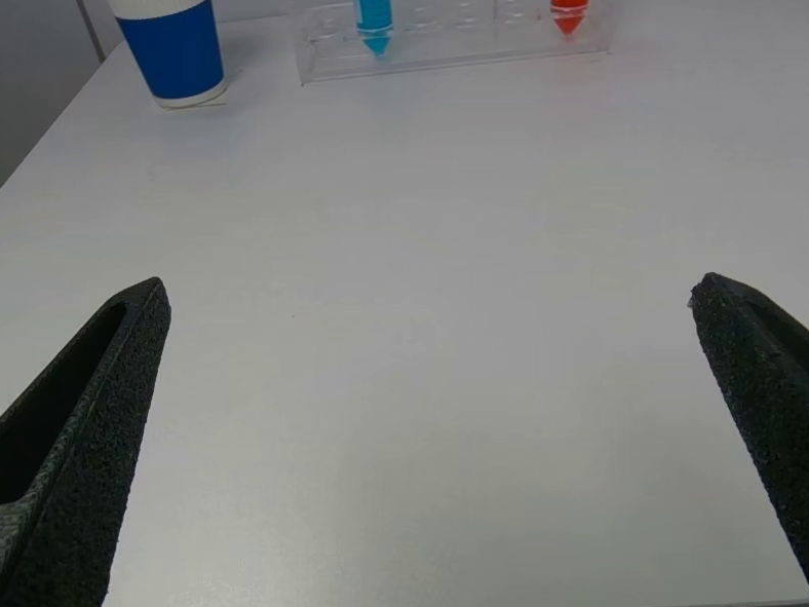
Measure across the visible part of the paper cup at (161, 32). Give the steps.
Actual size ≈ 6.3 cm
Edges: (127, 38), (215, 25)
Size in the image = √((215 - 127)² + (38 - 25)²) = 89 px
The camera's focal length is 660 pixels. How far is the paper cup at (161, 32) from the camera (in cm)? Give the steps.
Depth = focal length × actual size / size in the image = 660 × 6.3 / 89 = 46.7 cm
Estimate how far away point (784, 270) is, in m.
0.30
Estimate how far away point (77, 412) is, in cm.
8.7
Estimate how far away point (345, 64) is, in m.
0.52
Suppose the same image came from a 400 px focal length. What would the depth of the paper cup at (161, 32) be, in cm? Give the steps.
Depth = focal length × actual size / size in the image = 400 × 6.3 / 89 = 28.3 cm
